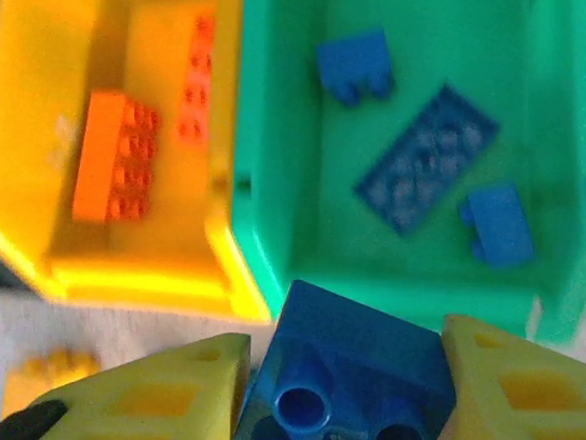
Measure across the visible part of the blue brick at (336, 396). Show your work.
True size ≈ 3.0 cm
Edges: (260, 367), (438, 436)
Apparent size = √((438 - 260)² + (436 - 367)²) = 191 px
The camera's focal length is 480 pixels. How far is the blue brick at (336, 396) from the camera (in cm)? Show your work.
Depth = focal length × true size / apparent size = 480 × 3.0 / 191 = 7.5 cm
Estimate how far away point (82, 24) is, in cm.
24.2
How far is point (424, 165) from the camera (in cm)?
20.9
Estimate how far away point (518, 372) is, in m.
0.070
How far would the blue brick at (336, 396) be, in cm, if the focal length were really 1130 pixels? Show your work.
Depth = focal length × true size / apparent size = 1130 × 3.0 / 191 = 17.7 cm
